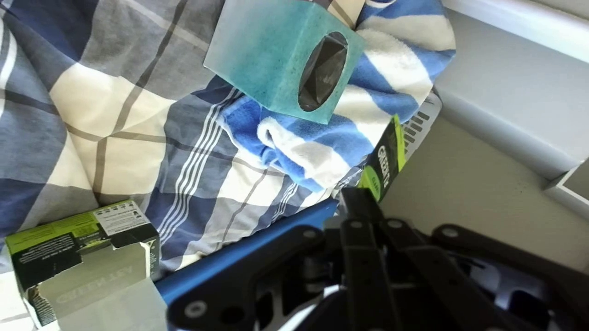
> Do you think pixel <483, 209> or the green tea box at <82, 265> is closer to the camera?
the green tea box at <82, 265>
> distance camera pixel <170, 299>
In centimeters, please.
66.0 cm
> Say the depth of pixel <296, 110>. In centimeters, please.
37.5 cm
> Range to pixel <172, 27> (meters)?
0.364 m
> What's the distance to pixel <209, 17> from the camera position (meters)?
0.386 m
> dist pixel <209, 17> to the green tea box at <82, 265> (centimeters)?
31.2 cm
